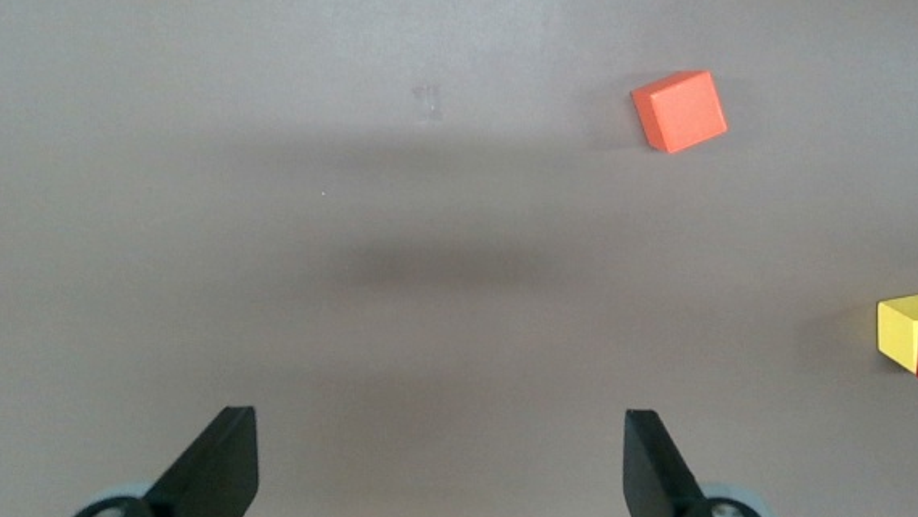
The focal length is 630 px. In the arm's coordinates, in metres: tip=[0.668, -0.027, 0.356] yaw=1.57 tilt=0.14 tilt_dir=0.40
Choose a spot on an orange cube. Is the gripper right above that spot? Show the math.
Orange cube: pixel (678, 107)
Spot straight below the gripper: (445, 168)
Error right in the picture ≈ 0.178 m
Error up in the picture ≈ 0.051 m
Picture right, in the arm's axes = (cos(yaw), sin(yaw)) = (cos(1.57), sin(1.57)) = (0.001, 1.000)
Picture up, in the arm's axes = (-sin(yaw), cos(yaw)) = (-1.000, 0.001)
Move = error right × picture right + error up × picture up = 0.178 × (0.001, 1.000) + 0.051 × (-1.000, 0.001) = (-0.051, 0.178) m
Goal = tip + move = (0.668, -0.027) + (-0.051, 0.178) = (0.617, 0.151) m
Length of the move = √((-0.051)² + 0.178²) = 0.185 m
Lined up (within 0.02 m)? 0.185 ≥ 0.02, so no
